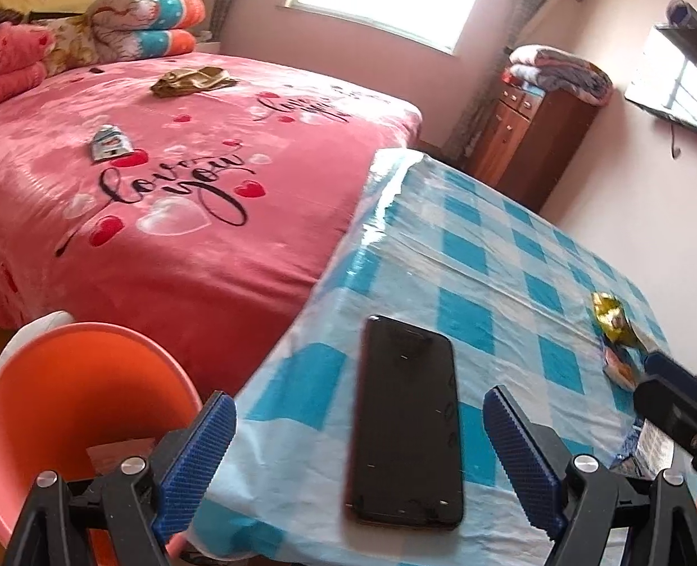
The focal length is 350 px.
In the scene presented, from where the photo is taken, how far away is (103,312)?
34.4 cm

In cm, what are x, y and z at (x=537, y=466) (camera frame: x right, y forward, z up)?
(4.7, 6.7, -4.5)

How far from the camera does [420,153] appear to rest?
0.537 m

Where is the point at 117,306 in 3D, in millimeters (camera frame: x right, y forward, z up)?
(-274, 343, -24)

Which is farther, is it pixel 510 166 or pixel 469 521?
pixel 510 166

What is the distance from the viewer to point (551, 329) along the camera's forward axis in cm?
31.2

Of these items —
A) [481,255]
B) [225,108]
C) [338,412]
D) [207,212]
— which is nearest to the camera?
[338,412]

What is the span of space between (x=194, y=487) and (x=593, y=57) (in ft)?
8.000

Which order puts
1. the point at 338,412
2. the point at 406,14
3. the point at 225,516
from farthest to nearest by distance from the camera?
the point at 406,14 > the point at 338,412 > the point at 225,516

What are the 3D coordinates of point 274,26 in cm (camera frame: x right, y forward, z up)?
(-62.7, 224.5, 214.2)

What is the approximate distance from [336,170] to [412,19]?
243.7cm

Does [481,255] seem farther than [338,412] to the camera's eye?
Yes

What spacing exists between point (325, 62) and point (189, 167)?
2449 millimetres

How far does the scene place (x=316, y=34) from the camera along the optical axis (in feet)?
7.420

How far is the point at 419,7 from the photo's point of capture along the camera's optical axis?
2.035 metres

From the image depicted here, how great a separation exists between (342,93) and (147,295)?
132.7cm

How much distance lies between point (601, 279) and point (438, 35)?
2.582 metres

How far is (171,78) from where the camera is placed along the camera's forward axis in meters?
0.835

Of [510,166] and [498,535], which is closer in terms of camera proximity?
[498,535]

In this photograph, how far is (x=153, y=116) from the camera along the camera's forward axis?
0.705 metres

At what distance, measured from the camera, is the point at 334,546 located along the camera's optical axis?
12.3cm

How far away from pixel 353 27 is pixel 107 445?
2.928m

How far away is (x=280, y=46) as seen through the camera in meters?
2.346
